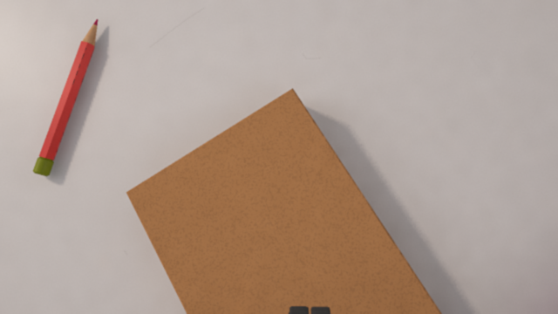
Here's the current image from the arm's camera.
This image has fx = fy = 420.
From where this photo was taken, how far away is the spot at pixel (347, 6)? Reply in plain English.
From the lens, the spot at pixel (347, 6) is about 9.2 in away.
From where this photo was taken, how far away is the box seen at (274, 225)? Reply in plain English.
From the lens, the box seen at (274, 225) is about 7.6 in away.
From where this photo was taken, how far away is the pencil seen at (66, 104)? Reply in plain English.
From the lens, the pencil seen at (66, 104) is about 9.3 in away.
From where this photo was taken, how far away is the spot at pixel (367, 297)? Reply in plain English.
From the lens, the spot at pixel (367, 297) is about 7.1 in away.
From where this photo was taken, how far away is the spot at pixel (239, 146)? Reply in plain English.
From the lens, the spot at pixel (239, 146) is about 8.0 in away.
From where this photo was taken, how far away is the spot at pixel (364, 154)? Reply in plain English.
From the lens, the spot at pixel (364, 154) is about 8.5 in away.
